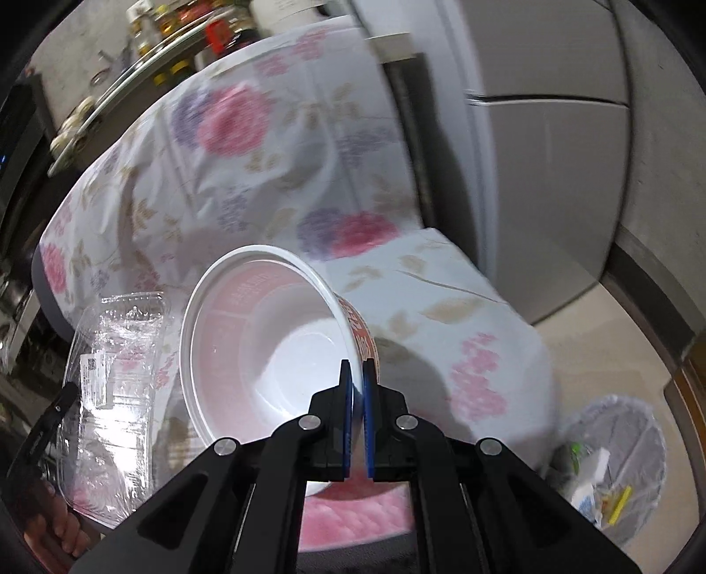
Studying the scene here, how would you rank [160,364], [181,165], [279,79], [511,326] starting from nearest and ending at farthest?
[511,326] < [279,79] < [181,165] < [160,364]

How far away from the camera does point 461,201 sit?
19.70 inches

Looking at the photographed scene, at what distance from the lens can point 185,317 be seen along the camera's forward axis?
165mm

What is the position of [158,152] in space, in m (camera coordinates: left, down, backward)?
(0.286, -0.217, -0.272)

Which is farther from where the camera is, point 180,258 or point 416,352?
point 180,258

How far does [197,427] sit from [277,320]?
0.101 metres

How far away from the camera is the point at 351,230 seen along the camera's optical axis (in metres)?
0.394

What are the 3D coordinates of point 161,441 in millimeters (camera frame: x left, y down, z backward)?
(229, 165, -228)

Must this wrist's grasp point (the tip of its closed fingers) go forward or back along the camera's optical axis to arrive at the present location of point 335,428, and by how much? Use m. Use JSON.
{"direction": "back", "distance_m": 0.051}

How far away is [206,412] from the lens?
0.539 feet

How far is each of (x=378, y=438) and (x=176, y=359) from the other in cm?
37.9

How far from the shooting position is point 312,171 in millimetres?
330

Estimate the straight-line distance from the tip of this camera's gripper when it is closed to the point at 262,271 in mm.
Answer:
86

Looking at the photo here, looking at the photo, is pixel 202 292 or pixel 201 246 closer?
pixel 202 292

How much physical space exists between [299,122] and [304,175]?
0.243 feet

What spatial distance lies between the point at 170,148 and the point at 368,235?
1.091 ft

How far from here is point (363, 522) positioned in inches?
5.67

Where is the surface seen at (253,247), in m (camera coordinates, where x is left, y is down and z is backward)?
(0.056, -0.030, -0.141)

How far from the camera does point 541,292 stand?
22.58 inches

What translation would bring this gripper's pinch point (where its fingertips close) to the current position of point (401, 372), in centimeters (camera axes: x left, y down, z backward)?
(-3.7, 2.2, -9.0)

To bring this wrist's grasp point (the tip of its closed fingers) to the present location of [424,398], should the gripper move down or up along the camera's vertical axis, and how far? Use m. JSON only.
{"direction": "down", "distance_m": 0.037}

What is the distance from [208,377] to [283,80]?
35.6 centimetres

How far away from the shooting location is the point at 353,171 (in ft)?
1.098

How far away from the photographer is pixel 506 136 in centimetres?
29.8

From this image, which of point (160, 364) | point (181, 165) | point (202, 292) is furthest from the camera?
point (160, 364)

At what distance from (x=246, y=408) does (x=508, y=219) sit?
1.531ft

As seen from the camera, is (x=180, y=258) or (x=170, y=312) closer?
(x=180, y=258)
